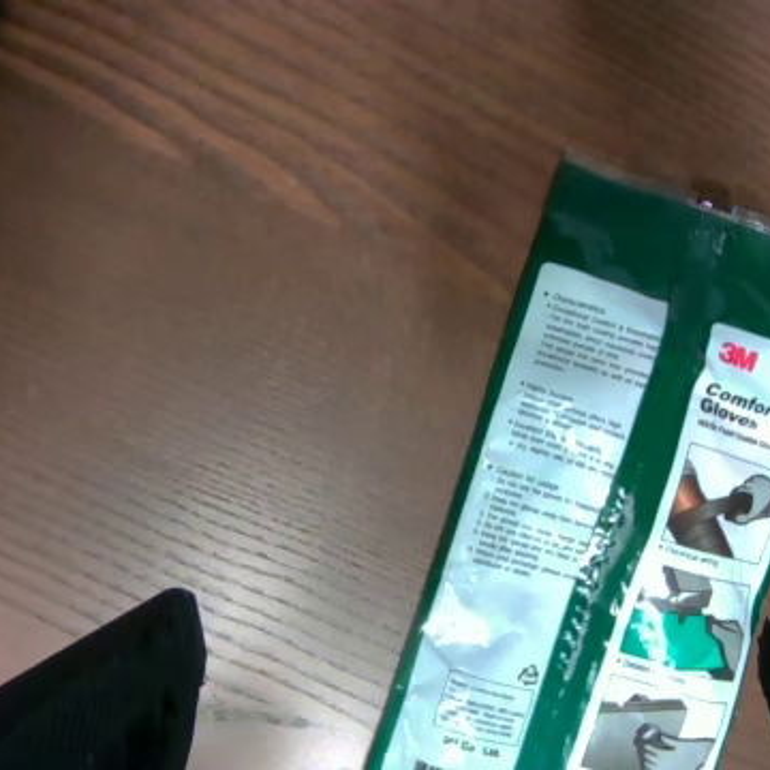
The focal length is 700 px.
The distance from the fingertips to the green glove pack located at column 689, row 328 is 19 centimetres.
